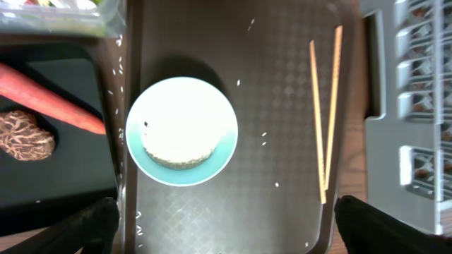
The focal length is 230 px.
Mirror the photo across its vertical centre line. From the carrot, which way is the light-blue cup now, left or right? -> left
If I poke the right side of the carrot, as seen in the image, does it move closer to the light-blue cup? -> no
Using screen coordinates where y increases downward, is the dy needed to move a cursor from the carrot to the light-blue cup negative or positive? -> positive
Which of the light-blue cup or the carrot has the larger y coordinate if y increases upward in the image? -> the carrot
